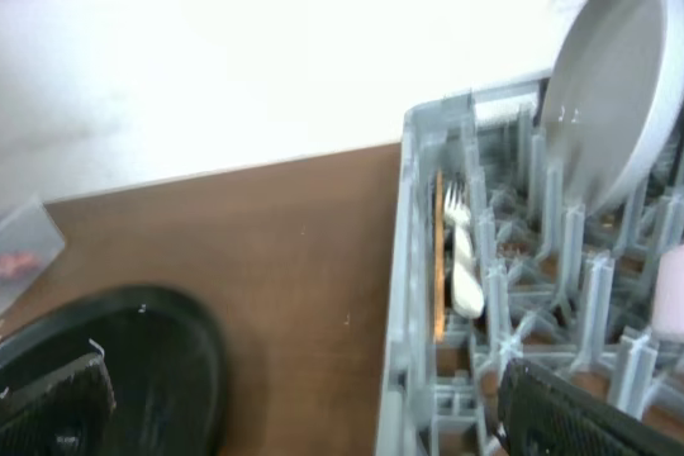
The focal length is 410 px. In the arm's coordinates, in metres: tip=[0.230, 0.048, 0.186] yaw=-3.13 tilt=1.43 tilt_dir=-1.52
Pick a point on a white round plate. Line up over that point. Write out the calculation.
White round plate: pixel (616, 90)
Spot straight below the gripper: below the picture
Error right in the picture ~ 0.212 m
Error up in the picture ~ 0.236 m
Picture right, in the arm's axes = (cos(yaw), sin(yaw)) = (cos(-3.13), sin(-3.13)) = (-1.000, -0.012)
Picture up, in the arm's axes = (-sin(yaw), cos(yaw)) = (0.012, -1.000)
Move = error right * picture right + error up * picture up = 0.212 * (-1.000, -0.012) + 0.236 * (0.012, -1.000) = (-0.209, -0.239) m
New position = tip + move = (0.230, 0.048) + (-0.209, -0.239) = (0.021, -0.191) m
Distance to move = sqrt((-0.209)**2 + (-0.239)**2) = 0.317 m
Lined up already (within 0.02 m)? 0.317 >= 0.02, so no
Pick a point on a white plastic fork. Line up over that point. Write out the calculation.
White plastic fork: pixel (466, 290)
Spot straight below the gripper: below the picture
Error right in the picture ~ 0.081 m
Error up in the picture ~ 0.181 m
Picture right, in the arm's axes = (cos(yaw), sin(yaw)) = (cos(-3.13), sin(-3.13)) = (-1.000, -0.012)
Picture up, in the arm's axes = (-sin(yaw), cos(yaw)) = (0.012, -1.000)
Move = error right * picture right + error up * picture up = 0.081 * (-1.000, -0.012) + 0.181 * (0.012, -1.000) = (-0.079, -0.182) m
New position = tip + move = (0.230, 0.048) + (-0.079, -0.182) = (0.151, -0.134) m
Distance to move = sqrt((-0.079)**2 + (-0.182)**2) = 0.198 m
Lined up already (within 0.02 m)? 0.198 >= 0.02, so no
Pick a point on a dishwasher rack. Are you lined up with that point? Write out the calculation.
Dishwasher rack: pixel (533, 274)
Spot straight below the gripper: below the picture
Error right in the picture ~ 0.122 m
Error up in the picture ~ 0.161 m
Picture right, in the arm's axes = (cos(yaw), sin(yaw)) = (cos(-3.13), sin(-3.13)) = (-1.000, -0.012)
Picture up, in the arm's axes = (-sin(yaw), cos(yaw)) = (0.012, -1.000)
Move = error right * picture right + error up * picture up = 0.122 * (-1.000, -0.012) + 0.161 * (0.012, -1.000) = (-0.120, -0.162) m
New position = tip + move = (0.230, 0.048) + (-0.120, -0.162) = (0.110, -0.114) m
Distance to move = sqrt((-0.120)**2 + (-0.162)**2) = 0.202 m
Lined up (within 0.02 m)? 0.202 >= 0.02, so no
